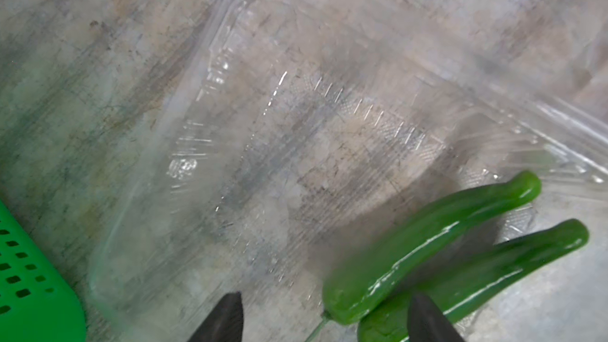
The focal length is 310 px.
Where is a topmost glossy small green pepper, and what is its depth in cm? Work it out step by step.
Position in the image: (360, 285)
Endpoints: (325, 309), (524, 171)
Apparent size = √((524 − 325)² + (309 − 171)²) = 242 px
True size ≈ 10.9 cm
Depth = focal length × true size / apparent size = 310 × 10.9 / 242 = 14.0 cm
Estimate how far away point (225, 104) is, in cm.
16.2
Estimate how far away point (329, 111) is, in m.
0.16
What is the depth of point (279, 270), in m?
0.16
